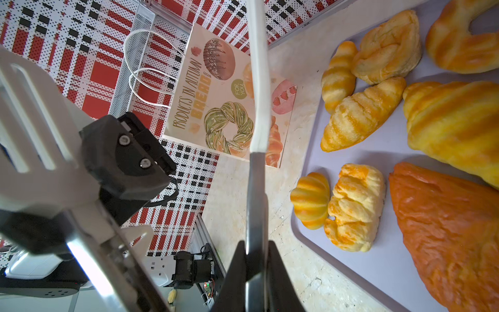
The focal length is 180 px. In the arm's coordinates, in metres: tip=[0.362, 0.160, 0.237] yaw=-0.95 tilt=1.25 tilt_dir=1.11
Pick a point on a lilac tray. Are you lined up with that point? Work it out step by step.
Lilac tray: at (382, 271)
Spot straight below the gripper: (402, 255)
Offset right in the image ≈ -0.029 m
Offset up in the image ≈ -0.015 m
Image right, in the arm's axes = (cos(yaw), sin(yaw)) = (cos(-0.95), sin(-0.95)) = (0.582, -0.813)
Image up, in the arm's axes = (-sin(yaw), cos(yaw)) = (0.813, 0.582)
Move = offset right × image right + offset up × image up = -0.029 × (0.582, -0.813) + (-0.015) × (0.813, 0.582) = (-0.029, 0.015) m
Target = tip + move = (0.362, 0.160) + (-0.029, 0.015) = (0.333, 0.175) m
Length of the move = √((-0.029)² + 0.015²) = 0.033 m
Lined up (within 0.02 m)? 0.033 ≥ 0.02, so no
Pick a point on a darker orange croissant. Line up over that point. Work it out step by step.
Darker orange croissant: at (273, 156)
Spot straight below the gripper: (402, 255)
Offset right in the image ≈ -0.186 m
Offset up in the image ≈ 0.203 m
Image right, in the arm's axes = (cos(yaw), sin(yaw)) = (cos(-0.95), sin(-0.95)) = (0.582, -0.813)
Image up, in the arm's axes = (-sin(yaw), cos(yaw)) = (0.813, 0.582)
Move = offset right × image right + offset up × image up = -0.186 × (0.582, -0.813) + 0.203 × (0.813, 0.582) = (0.057, 0.269) m
Target = tip + move = (0.362, 0.160) + (0.057, 0.269) = (0.419, 0.429) m
Length of the move = √(0.057² + 0.269²) = 0.275 m
Already lined up (within 0.02 m)? 0.275 ≥ 0.02, so no
